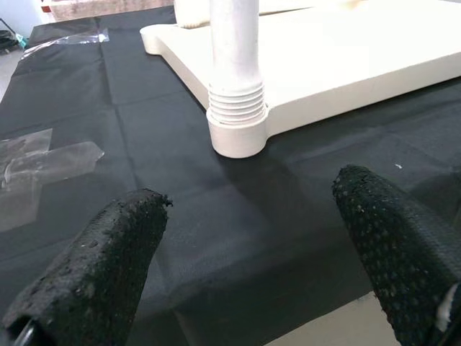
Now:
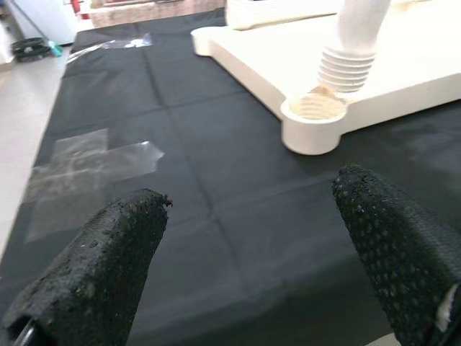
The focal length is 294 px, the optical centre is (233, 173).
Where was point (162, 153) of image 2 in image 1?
[102, 153]
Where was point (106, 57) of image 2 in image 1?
[61, 53]
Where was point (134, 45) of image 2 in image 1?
[90, 41]
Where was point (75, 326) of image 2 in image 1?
on the gripper
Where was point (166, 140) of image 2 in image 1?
[109, 140]
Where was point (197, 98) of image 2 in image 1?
[145, 97]
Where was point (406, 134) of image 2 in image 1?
[334, 132]
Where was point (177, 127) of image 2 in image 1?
[122, 126]
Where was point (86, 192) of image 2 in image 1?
[22, 193]
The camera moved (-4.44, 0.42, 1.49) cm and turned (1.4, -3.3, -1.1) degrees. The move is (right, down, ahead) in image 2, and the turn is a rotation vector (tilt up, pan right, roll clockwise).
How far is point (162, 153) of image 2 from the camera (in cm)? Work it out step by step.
Same point in image 1: (102, 153)
Lens distortion: small
Corrected for the turn = (102, 153) rotated by (-1.4, 3.3, 1.1) degrees = (122, 158)
Disparity in x = 122 - 162 = -40 px
Pixels from centre = 122 - 233 = -111 px
Depth = (focal length * move right - pixels from centre * move ahead) / disparity = (294 * (-4.44) - (-111) * 1.49) / (-40) = (-1305.36 - (-165.39)) / (-40) = -1139.97 / (-40) = 28.5 cm
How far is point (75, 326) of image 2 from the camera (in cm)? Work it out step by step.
Same point in image 1: it moves with the camera, so can't triangulate
Depth ≈ 5.5 cm
